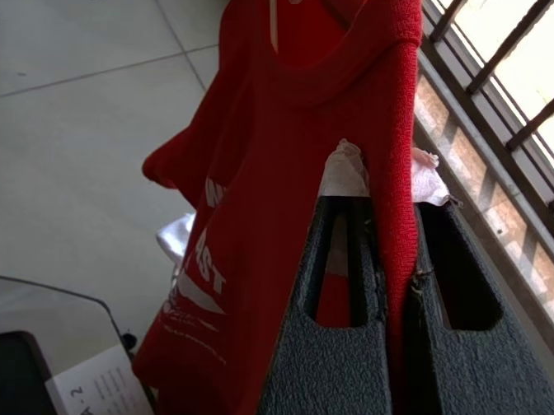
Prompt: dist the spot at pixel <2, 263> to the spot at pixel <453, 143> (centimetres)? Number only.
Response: 84.6

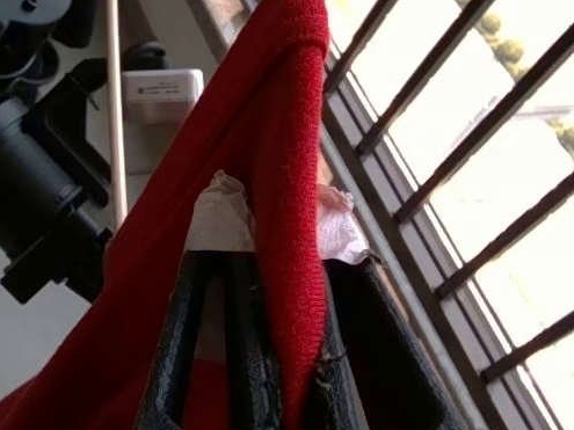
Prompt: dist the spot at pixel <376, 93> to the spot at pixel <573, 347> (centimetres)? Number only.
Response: 48.1

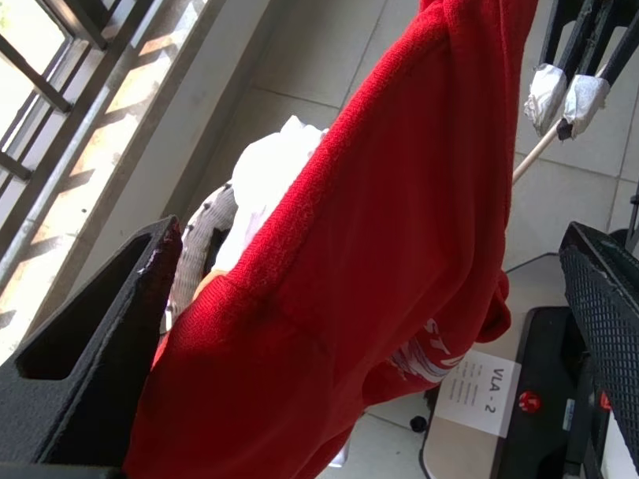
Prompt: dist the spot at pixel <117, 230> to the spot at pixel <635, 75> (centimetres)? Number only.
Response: 111.6

